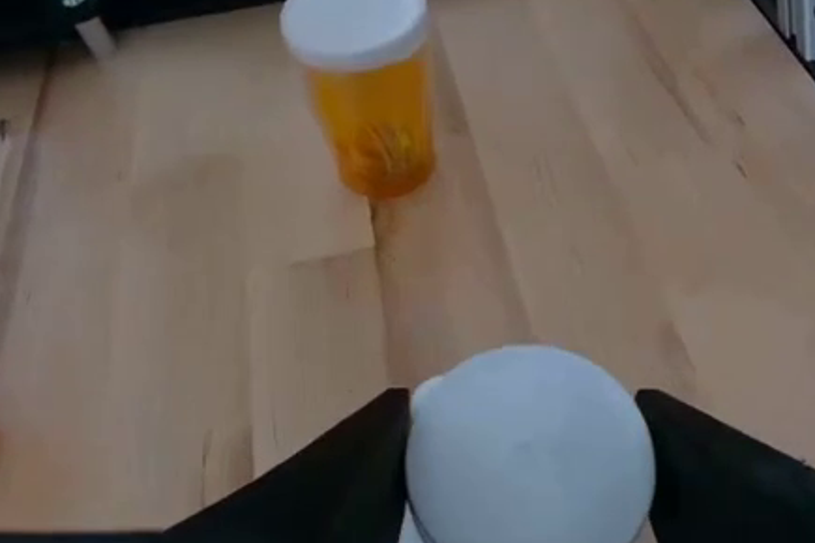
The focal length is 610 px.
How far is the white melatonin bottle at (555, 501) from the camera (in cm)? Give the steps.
Physical span ≈ 3.6 cm
Edges: (407, 486), (649, 511)
Apparent span = √((649 - 407)² + (511 - 486)²) = 243 px
Depth = focal length · physical span / apparent span = 610 · 3.6 / 243 = 9.0 cm
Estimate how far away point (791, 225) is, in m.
0.22
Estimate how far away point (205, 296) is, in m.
0.21
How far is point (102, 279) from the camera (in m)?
0.22
